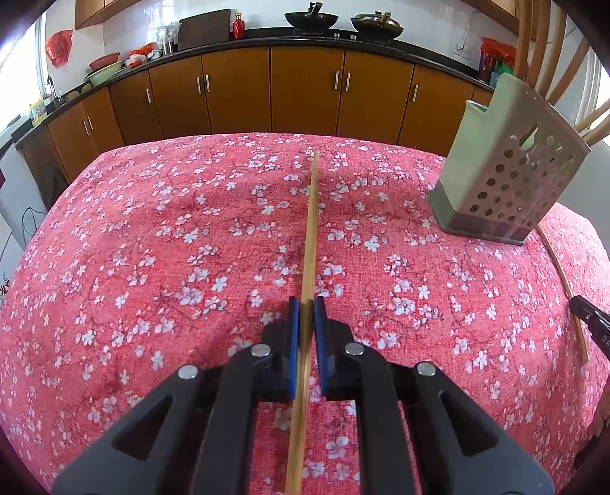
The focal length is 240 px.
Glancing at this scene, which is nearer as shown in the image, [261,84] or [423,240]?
[423,240]

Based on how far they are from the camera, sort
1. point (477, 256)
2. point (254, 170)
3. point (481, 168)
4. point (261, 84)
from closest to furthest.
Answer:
point (481, 168), point (477, 256), point (254, 170), point (261, 84)

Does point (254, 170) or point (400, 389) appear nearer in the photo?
point (400, 389)

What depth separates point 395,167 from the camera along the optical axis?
0.23m

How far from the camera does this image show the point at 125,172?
0.21m

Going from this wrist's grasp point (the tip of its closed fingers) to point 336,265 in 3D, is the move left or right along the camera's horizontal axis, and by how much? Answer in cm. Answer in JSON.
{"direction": "right", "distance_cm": 2.1}

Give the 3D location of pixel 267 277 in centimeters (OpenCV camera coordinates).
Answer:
(-2.2, 1.7, 13.9)

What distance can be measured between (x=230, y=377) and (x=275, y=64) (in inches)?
51.15

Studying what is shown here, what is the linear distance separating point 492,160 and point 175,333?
229 millimetres

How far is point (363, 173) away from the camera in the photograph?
0.689 ft

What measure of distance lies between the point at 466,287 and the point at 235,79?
1336 millimetres

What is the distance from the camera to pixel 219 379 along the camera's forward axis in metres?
0.07

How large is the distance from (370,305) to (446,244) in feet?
0.30

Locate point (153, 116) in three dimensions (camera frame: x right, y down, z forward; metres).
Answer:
(-0.964, -0.847, 1.094)

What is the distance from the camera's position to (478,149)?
0.12m

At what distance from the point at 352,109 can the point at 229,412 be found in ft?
4.43

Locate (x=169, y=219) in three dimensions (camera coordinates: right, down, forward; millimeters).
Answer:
(-107, -23, 165)

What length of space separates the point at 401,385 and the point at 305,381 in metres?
0.05

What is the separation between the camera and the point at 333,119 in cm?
115.9

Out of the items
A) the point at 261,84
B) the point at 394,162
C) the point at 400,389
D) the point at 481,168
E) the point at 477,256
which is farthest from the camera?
the point at 261,84

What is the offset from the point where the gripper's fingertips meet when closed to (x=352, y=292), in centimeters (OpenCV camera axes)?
(2.9, -0.9, 0.4)

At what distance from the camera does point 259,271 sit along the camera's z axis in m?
0.14

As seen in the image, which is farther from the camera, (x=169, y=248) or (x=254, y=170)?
(x=254, y=170)

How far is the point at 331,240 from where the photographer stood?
159 mm

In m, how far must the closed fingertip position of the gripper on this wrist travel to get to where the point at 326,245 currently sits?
0.05

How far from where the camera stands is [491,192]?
0.443ft

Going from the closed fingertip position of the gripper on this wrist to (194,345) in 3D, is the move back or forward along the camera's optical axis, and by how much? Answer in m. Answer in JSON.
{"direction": "back", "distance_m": 0.022}
